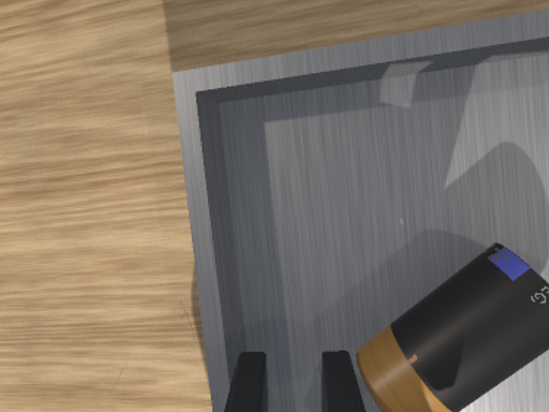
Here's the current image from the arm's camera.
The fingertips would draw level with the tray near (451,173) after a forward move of 22 millimeters.
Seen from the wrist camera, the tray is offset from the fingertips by 47 millimeters to the right.
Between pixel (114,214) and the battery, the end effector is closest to the battery.
